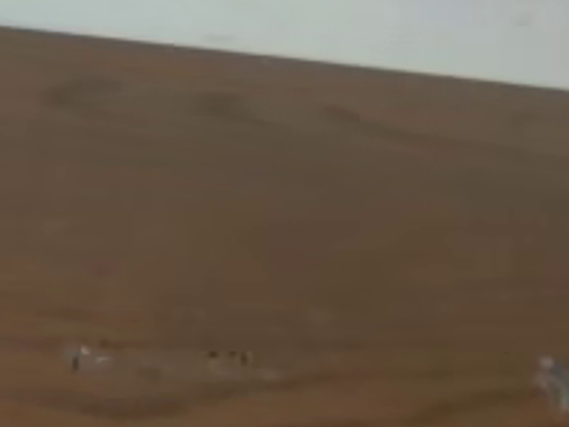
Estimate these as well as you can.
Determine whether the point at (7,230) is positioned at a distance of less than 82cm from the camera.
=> Yes.
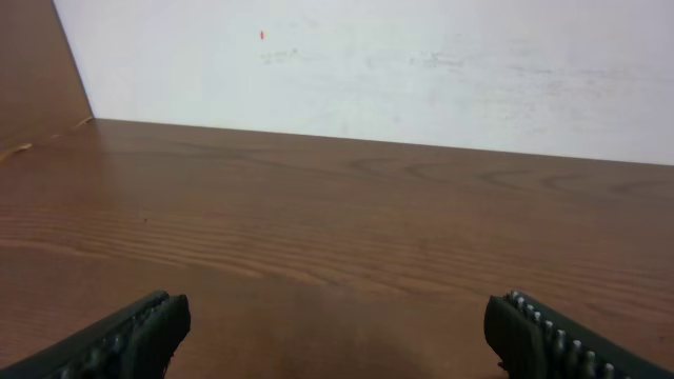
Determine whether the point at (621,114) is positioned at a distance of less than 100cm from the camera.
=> Yes.
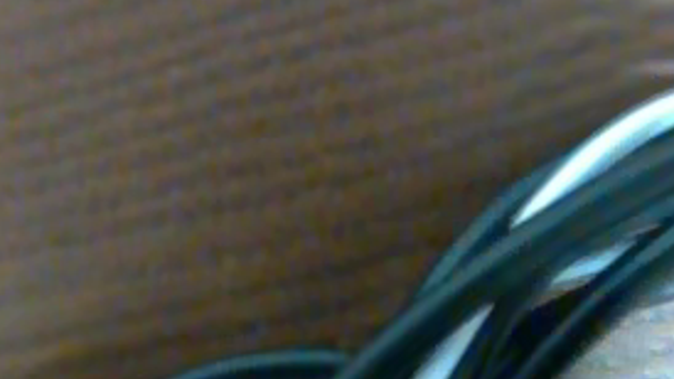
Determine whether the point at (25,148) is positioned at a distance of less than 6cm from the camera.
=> No.
